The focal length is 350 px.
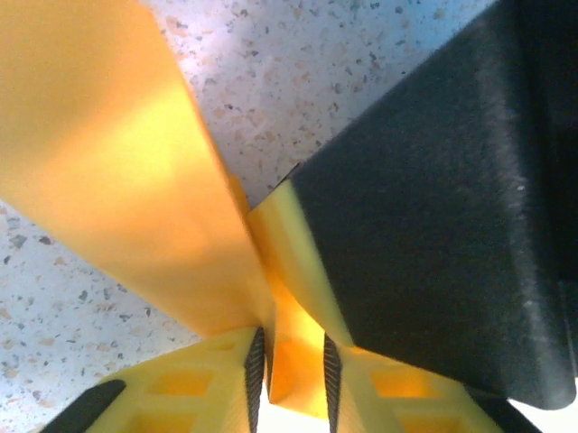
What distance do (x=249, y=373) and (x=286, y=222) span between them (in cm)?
3.5

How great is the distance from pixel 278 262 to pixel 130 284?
41 millimetres

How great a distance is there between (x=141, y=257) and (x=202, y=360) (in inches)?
1.35

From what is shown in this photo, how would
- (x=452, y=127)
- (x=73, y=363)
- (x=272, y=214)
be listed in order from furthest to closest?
(x=73, y=363), (x=272, y=214), (x=452, y=127)

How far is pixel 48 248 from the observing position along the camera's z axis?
8.6 centimetres

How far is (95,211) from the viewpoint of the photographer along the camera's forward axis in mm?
86

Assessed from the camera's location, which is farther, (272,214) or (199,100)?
(199,100)

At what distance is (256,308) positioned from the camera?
0.319 feet

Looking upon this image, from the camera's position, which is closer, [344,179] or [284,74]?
[344,179]

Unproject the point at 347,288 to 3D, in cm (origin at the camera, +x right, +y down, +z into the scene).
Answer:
(1.0, 1.3, 6.2)

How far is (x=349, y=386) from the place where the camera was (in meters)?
0.063

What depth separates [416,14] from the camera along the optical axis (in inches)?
4.11

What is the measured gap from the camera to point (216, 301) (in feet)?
0.313

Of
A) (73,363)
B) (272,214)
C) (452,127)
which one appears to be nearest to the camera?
(452,127)

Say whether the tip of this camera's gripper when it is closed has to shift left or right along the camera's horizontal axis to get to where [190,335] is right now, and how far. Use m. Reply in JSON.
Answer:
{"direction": "left", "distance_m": 0.029}

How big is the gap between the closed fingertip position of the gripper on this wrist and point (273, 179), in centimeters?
4.5

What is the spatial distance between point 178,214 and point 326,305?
0.046 metres

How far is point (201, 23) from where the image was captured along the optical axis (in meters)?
0.089

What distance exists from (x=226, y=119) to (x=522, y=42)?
0.232 ft

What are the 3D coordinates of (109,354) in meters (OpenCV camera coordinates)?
(-0.048, 0.037, 0.093)

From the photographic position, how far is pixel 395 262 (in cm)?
5.4

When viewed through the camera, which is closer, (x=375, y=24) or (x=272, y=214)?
(x=272, y=214)

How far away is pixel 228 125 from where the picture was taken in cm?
9.4

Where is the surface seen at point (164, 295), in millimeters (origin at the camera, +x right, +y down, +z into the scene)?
(-33, 21, 94)

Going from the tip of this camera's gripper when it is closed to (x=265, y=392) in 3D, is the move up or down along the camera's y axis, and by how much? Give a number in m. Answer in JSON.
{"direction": "down", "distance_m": 0.019}

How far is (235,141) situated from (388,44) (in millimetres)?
54

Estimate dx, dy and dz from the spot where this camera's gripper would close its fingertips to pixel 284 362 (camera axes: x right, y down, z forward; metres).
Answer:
(-0.003, 0.008, 0.007)
